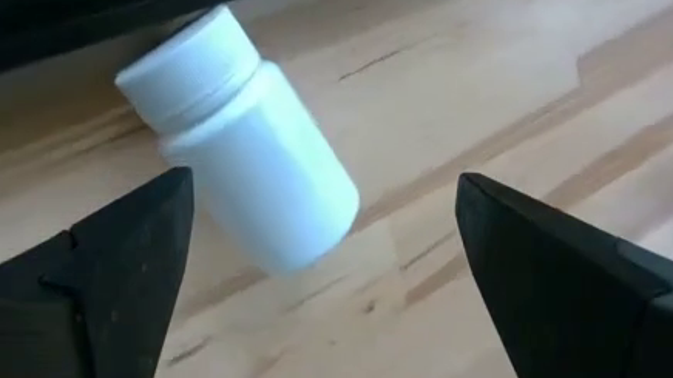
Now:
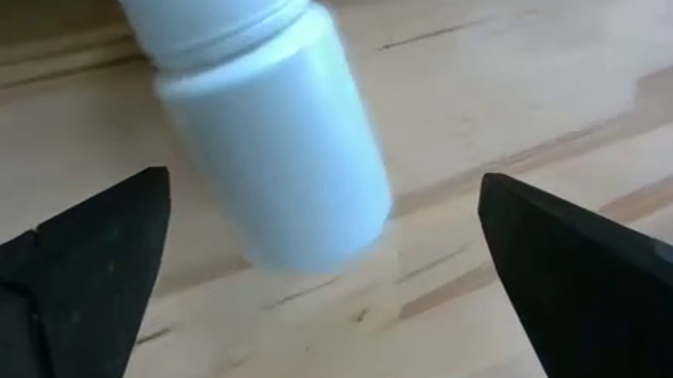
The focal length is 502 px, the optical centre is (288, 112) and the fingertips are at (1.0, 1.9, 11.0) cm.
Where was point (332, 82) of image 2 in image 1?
[288, 120]
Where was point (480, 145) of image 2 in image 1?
[446, 142]
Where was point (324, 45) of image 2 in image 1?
[277, 94]
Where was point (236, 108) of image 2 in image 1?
[217, 154]
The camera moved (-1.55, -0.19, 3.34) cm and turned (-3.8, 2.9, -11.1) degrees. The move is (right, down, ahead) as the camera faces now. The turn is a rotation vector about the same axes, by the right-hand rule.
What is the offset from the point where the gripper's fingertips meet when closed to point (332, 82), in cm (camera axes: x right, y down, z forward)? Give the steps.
Same point in image 1: (288, 120)
Lens distortion: small
Corrected for the turn = (288, 120) rotated by (3.8, -2.9, 11.1) degrees = (264, 84)
Parallax in x = 264 - 332 = -68 px
Pixels from centre = 264 - 288 = -24 px
Depth = (focal length * move right - pixels from centre * move ahead) / parallax = (502 * (-1.55) - (-24) * 3.34) / (-68) = (-778.1 - (-80.16)) / (-68) = -697.94 / (-68) = 10.3 cm
Right of the camera = (x - centre x) * depth / focal length = (332 - 288) * 10.3 / 502 = 0.9 cm
Down from the camera = (y - centre y) * depth / focal length = (82 - 112) * 10.3 / 502 = -0.6 cm
Offset = (right, down, depth) - fingertips = (0.9, -0.6, 10.3) - (1.0, 1.9, 11.0) = (-0.1, -2.5, -0.7) cm
Would the fingertips close on that exact spot? no
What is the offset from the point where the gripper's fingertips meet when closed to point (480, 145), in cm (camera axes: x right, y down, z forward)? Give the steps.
Same point in image 1: (446, 142)
Lens distortion: small
Corrected for the turn = (446, 142) rotated by (3.8, -2.9, 11.1) degrees = (413, 136)
Parallax in x = 413 - 480 = -67 px
Pixels from centre = 413 - 288 = 125 px
Depth = (focal length * move right - pixels from centre * move ahead) / parallax = (502 * (-1.55) - 125 * 3.34) / (-67) = (-778.1 - 417.5) / (-67) = -1195.6 / (-67) = 17.8 cm
Right of the camera = (x - centre x) * depth / focal length = (480 - 288) * 17.8 / 502 = 6.8 cm
Down from the camera = (y - centre y) * depth / focal length = (145 - 112) * 17.8 / 502 = 1.2 cm
Offset = (right, down, depth) - fingertips = (6.8, 1.2, 17.8) - (1.0, 1.9, 11.0) = (5.8, -0.7, 6.8) cm
Would the fingertips close on that exact spot? no
